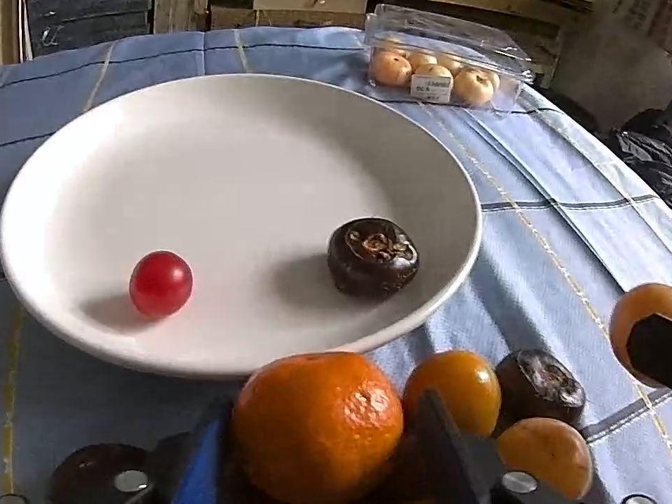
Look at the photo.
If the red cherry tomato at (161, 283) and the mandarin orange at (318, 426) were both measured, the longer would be the mandarin orange.
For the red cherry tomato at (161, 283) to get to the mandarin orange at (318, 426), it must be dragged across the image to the right.
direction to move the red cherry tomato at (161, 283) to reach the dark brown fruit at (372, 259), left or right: right
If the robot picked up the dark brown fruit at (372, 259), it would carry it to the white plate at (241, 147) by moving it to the left in the frame.
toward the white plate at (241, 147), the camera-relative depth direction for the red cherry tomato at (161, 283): farther
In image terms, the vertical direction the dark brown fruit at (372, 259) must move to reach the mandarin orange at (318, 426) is down.
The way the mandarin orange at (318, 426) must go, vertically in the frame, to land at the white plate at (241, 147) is up.
